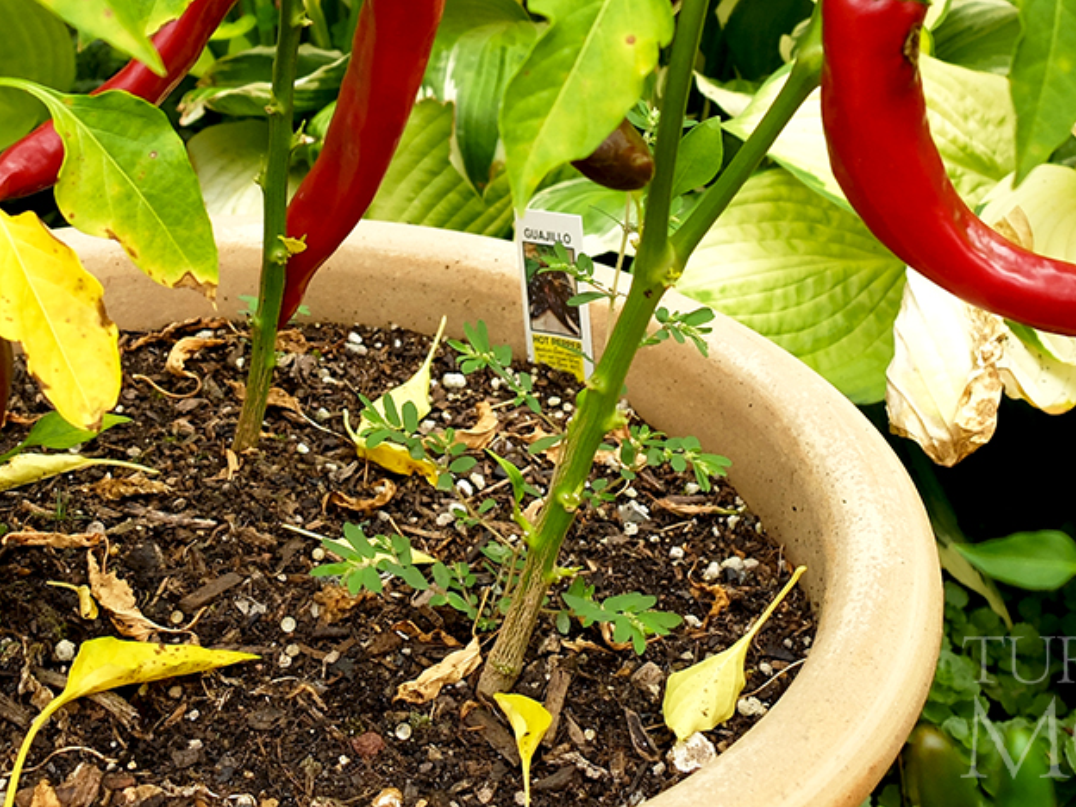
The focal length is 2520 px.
* **closer to viewer the spot at 1071,21 vs the yellow leaf near 119,673:** The spot at 1071,21.
* **foreground pick, the spot at 261,500 vs the spot at 192,245:** The spot at 192,245.
* **straight-line distance the yellow leaf near 119,673 to the spot at 1071,21:** 35.2 cm.
* **distance camera to the spot at 97,9:** 57.0 cm.
